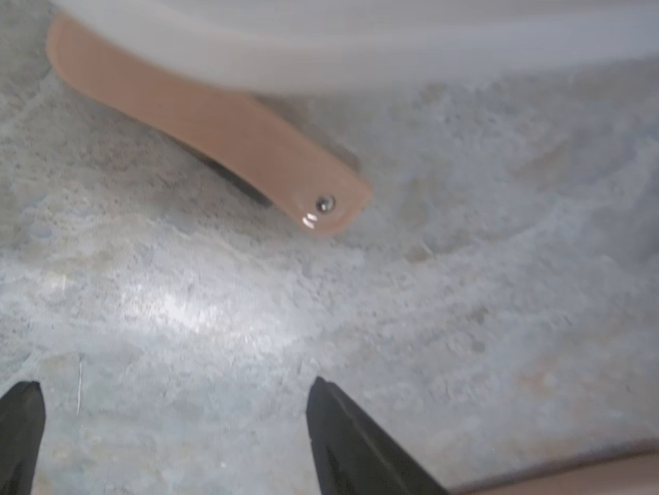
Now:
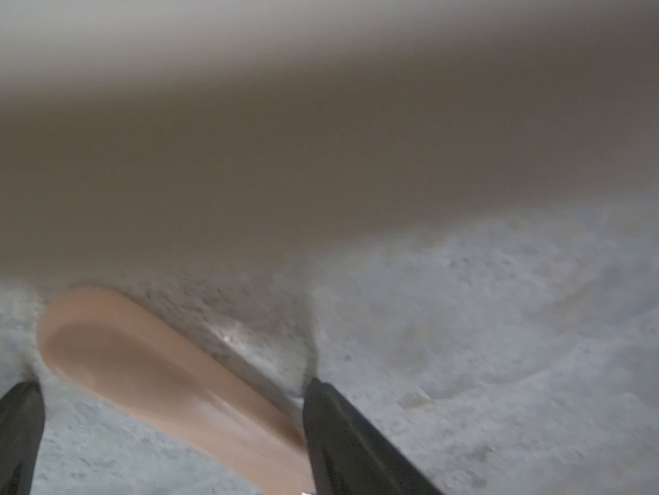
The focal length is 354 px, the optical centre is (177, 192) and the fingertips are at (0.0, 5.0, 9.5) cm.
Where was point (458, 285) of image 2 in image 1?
[452, 141]
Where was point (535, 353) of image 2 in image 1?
[521, 210]
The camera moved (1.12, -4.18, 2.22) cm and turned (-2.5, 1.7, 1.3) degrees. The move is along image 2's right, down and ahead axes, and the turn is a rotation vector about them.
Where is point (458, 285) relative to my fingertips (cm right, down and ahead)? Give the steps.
Same point in image 1: (452, 141)
Lens distortion: small
With the camera's turn undone = (452, 141) rotated by (2.5, -1.7, -1.3) degrees = (436, 120)
Shift in y = 120 − 285 = -165 px
Pixels from centre = 120 − 192 = -72 px
Depth = (focal length × move down − pixels from centre × move ahead) ÷ shift = (354 × (-4.18) − (-72) × 2.22) ÷ (-165) = (-1479.72 − (-159.84)) ÷ (-165) = -1319.88 ÷ (-165) = 8.0 cm
Right of the camera = (x − centre x) × depth ÷ focal length = (458 − 177) × 8.0 ÷ 354 = 6.4 cm
Down from the camera = (y − centre y) × depth ÷ focal length = (285 − 192) × 8.0 ÷ 354 = 2.1 cm
From the fingertips = (right, down, depth) − fingertips = (6.4, 2.1, 8.0) − (0.0, 5.0, 9.5) = (6.4, -2.9, -1.5) cm
If I closed now, would that point be between the fingertips? no
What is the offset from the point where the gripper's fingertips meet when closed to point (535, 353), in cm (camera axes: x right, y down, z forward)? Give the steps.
Same point in image 1: (521, 210)
Lens distortion: small
With the camera's turn undone = (521, 210) rotated by (2.5, -1.7, -1.3) degrees = (501, 187)
Shift in y = 187 − 353 = -166 px
Pixels from centre = 187 − 192 = -5 px
Depth = (focal length × move down − pixels from centre × move ahead) ÷ shift = (354 × (-4.18) − (-5) × 2.22) ÷ (-166) = (-1479.72 − (-11.1)) ÷ (-166) = -1468.62 ÷ (-166) = 8.8 cm
Right of the camera ≈ 8.9 cm
Down from the camera ≈ 3.8 cm
From the fingertips = (right, down, depth) − fingertips = (8.9, 3.8, 8.8) − (0.0, 5.0, 9.5) = (8.9, -1.2, -0.7) cm
If I closed now, would that point be between the fingertips? no
